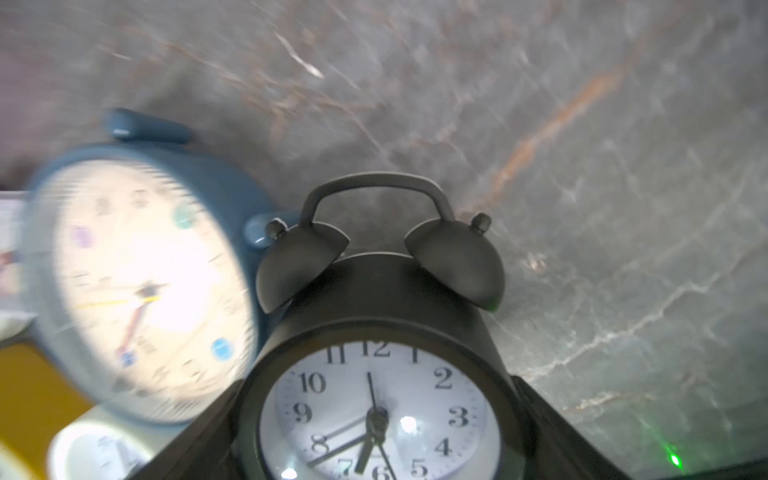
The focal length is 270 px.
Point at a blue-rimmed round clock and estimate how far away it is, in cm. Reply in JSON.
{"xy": [145, 221], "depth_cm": 11.4}
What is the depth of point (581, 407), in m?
0.13
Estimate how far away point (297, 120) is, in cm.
12.3
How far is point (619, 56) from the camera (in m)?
0.10
